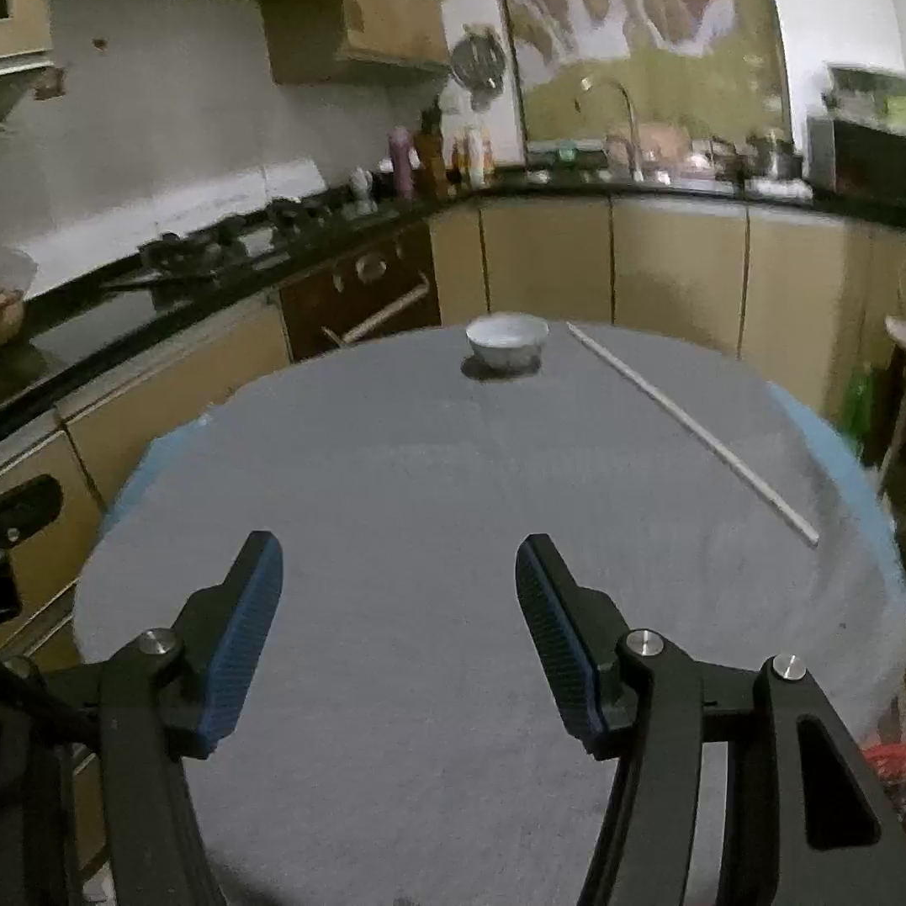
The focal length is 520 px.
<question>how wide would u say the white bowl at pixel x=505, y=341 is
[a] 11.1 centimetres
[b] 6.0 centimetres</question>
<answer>a</answer>
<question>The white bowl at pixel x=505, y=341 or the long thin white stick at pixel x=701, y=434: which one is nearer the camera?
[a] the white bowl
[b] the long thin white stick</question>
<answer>b</answer>
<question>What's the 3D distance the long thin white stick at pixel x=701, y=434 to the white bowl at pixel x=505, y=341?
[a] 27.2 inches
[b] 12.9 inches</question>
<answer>b</answer>
